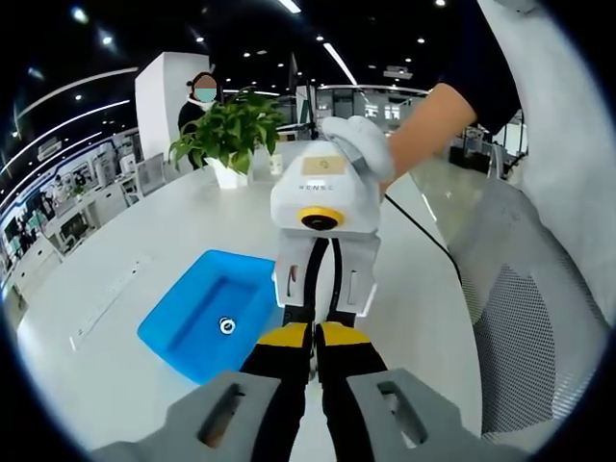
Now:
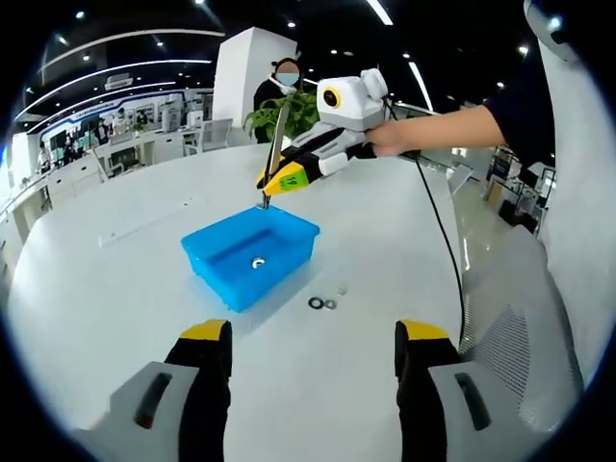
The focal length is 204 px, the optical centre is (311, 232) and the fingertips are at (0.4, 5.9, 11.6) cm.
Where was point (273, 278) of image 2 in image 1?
[249, 343]
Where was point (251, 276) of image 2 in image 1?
[224, 347]
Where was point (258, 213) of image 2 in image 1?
[205, 263]
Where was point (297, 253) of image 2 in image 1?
[263, 300]
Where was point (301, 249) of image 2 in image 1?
[265, 294]
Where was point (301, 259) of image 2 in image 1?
[269, 306]
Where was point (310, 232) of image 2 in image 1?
[267, 269]
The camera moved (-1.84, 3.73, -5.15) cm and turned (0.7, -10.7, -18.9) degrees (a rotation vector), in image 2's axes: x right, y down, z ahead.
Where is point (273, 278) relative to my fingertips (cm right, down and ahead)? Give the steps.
In image 1: (249, 343)
Lens distortion: too large to triangulate
Depth ≈ 24.9 cm
Right of the camera ≈ -4.8 cm
Down from the camera ≈ 5.8 cm
Offset = (right, down, depth) - fingertips = (-4.8, 5.8, 24.9) - (0.4, 5.9, 11.6) = (-5.2, -0.1, 13.3) cm
Would the fingertips close on that exact spot? no
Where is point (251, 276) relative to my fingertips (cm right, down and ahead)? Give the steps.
In image 1: (224, 347)
Lens distortion: too large to triangulate
Depth ≈ 20.6 cm
Right of the camera ≈ -6.4 cm
Down from the camera ≈ 4.7 cm
Offset = (right, down, depth) - fingertips = (-6.4, 4.7, 20.6) - (0.4, 5.9, 11.6) = (-6.8, -1.2, 9.0) cm
Would the fingertips close on that exact spot? no
